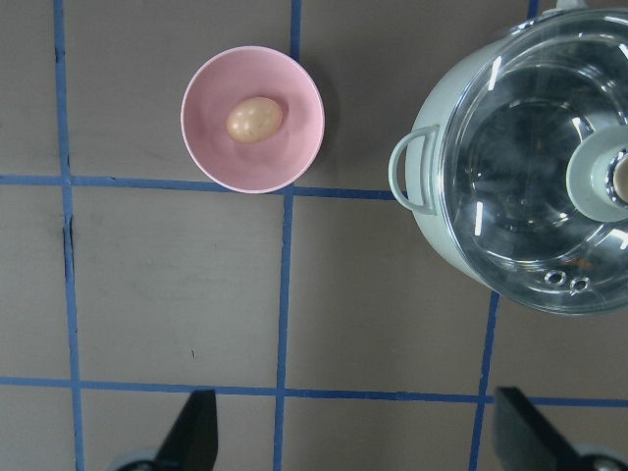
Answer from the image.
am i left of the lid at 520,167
yes

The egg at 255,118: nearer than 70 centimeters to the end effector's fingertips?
yes

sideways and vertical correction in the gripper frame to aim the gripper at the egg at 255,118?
left 7.2 centimeters and up 14.3 centimeters

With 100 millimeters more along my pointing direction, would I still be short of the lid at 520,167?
yes

